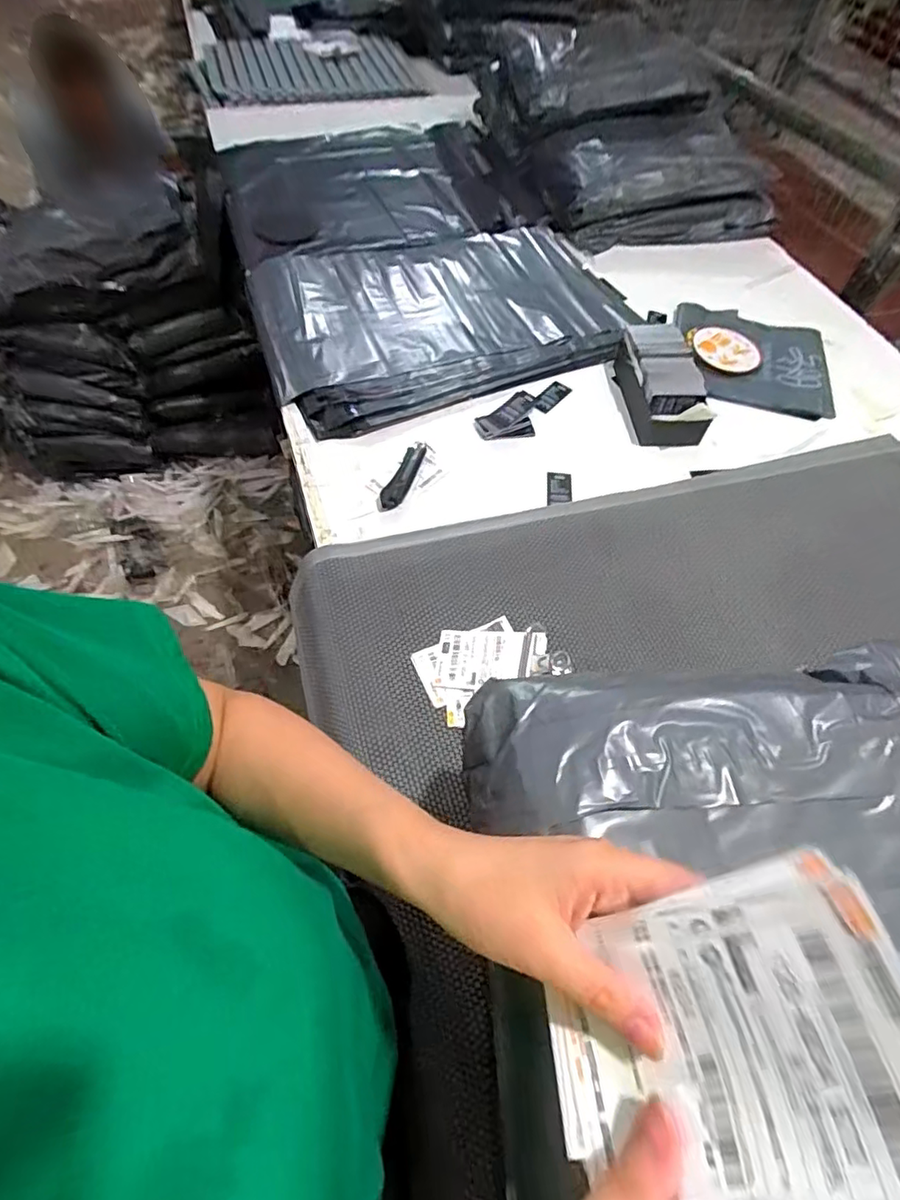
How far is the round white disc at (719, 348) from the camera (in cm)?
108.8
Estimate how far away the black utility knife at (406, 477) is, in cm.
88.6
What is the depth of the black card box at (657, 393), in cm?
98.6
